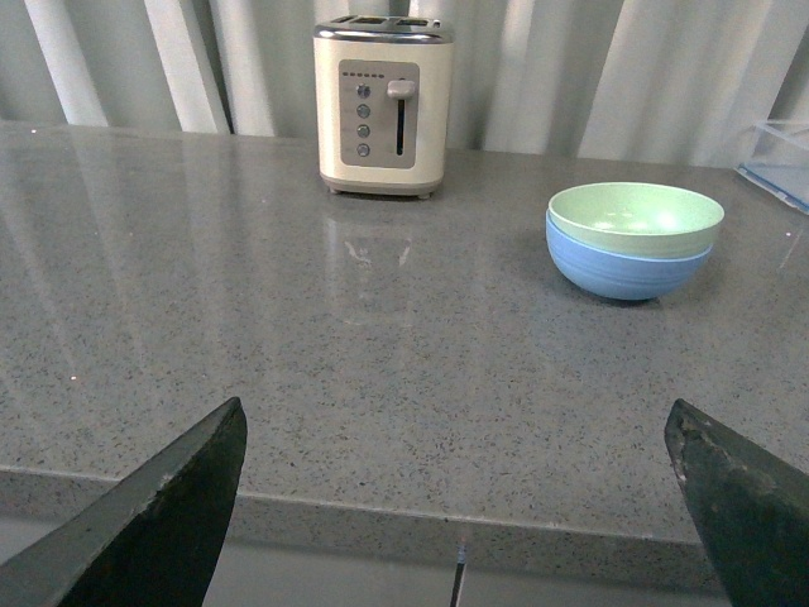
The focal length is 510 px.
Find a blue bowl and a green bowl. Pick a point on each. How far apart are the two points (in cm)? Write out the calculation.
Blue bowl: at (602, 272), depth ≈ 39.3 cm
Green bowl: at (641, 220), depth ≈ 46.2 cm
Offset in the image plane ≈ 8.3 cm
Depth offset = 46.2 − 39.3 = 6.9 cm
Total distance = √(offset in the image plane² + depth offset²) = √(8.3² + 6.9²) = 10.8 cm
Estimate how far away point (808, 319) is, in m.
0.413
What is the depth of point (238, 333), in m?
0.370
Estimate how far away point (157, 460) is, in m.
0.078
